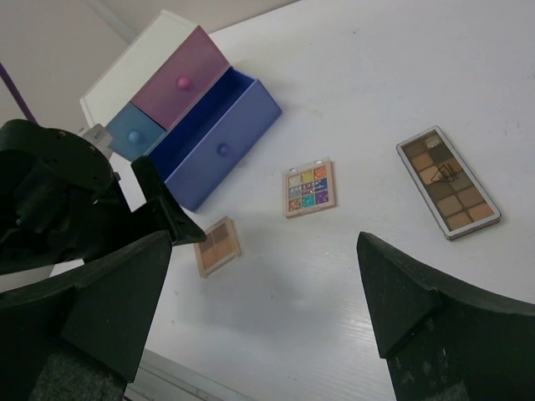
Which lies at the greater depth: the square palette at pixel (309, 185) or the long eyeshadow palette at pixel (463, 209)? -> The square palette is further.
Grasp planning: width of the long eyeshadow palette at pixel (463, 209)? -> 5.1 cm or so.
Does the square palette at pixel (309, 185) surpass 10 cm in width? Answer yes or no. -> No
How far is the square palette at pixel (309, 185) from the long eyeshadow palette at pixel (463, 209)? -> That's roughly 18.5 cm.
